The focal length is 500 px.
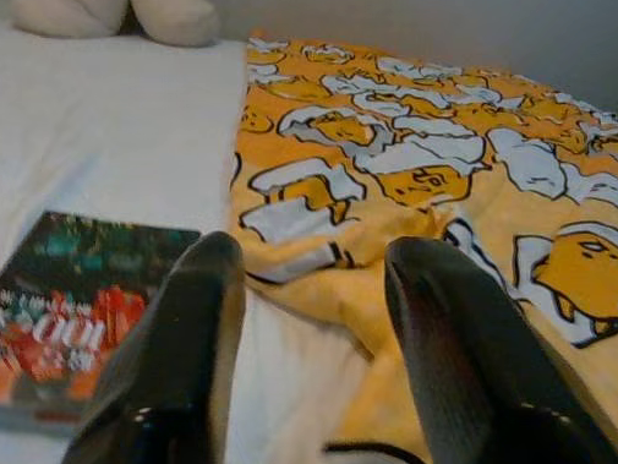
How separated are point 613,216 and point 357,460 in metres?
0.497

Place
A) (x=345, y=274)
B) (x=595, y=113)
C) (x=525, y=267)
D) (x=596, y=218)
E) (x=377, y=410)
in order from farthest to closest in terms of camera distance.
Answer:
(x=595, y=113)
(x=596, y=218)
(x=525, y=267)
(x=345, y=274)
(x=377, y=410)

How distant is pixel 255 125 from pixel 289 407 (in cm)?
48.9

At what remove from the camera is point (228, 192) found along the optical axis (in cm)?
55.4

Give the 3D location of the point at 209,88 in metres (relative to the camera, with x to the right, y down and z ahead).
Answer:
(-0.180, -0.259, 0.888)

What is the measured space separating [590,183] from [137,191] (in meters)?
0.597

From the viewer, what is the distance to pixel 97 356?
12.79 inches

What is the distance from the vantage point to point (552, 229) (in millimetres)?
562

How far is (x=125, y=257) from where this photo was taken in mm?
413

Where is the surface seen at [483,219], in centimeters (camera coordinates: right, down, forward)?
(19.0, -1.4, 56.2)

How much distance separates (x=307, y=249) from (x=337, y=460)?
162 mm

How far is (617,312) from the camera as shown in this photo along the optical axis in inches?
17.67

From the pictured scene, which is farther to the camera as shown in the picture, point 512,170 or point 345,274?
point 512,170

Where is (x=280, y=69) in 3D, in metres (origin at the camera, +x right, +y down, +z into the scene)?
(-0.062, -0.352, 1.070)

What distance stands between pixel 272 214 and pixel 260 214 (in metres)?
0.012

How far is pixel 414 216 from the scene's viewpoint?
0.427 m

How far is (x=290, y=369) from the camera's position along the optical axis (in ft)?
1.158

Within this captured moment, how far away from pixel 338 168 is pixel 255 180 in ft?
0.376

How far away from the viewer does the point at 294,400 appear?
13.11 inches

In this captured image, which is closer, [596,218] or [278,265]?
[278,265]

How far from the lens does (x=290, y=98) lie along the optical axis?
0.887 m

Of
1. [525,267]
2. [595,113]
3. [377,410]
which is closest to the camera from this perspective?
[377,410]

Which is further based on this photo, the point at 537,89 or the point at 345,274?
the point at 537,89
